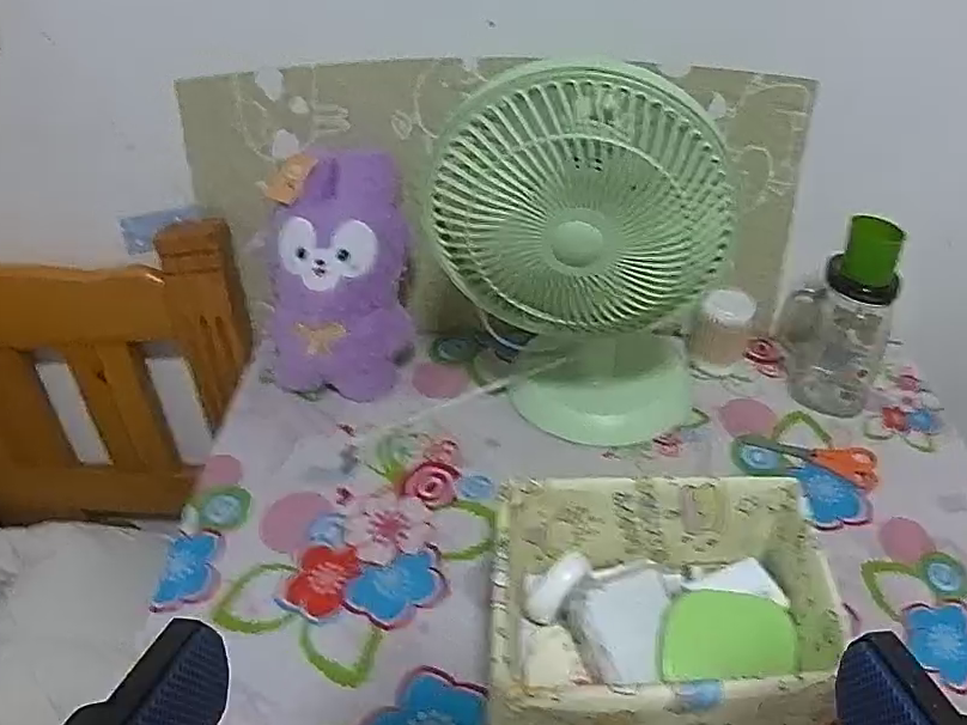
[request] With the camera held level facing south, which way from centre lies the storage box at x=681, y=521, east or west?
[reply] west
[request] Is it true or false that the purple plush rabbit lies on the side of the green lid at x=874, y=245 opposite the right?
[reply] true
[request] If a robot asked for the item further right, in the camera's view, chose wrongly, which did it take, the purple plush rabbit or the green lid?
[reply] the purple plush rabbit
